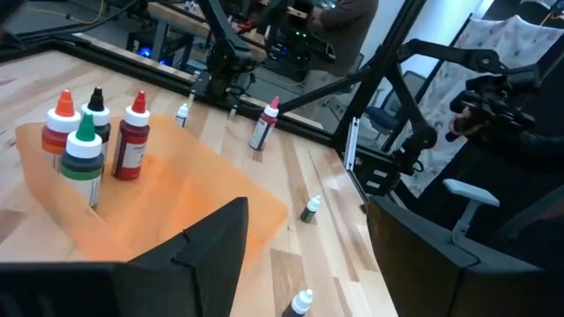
Which way should I push the cap at column 302, row 300 to get it farther from the orange-topped bottle at column 63, row 118: left or right, from the camera's view? right
If the photo were rotated 90 degrees clockwise, would the cap at column 302, row 300 appear above or below the orange-topped bottle at column 63, row 118? below
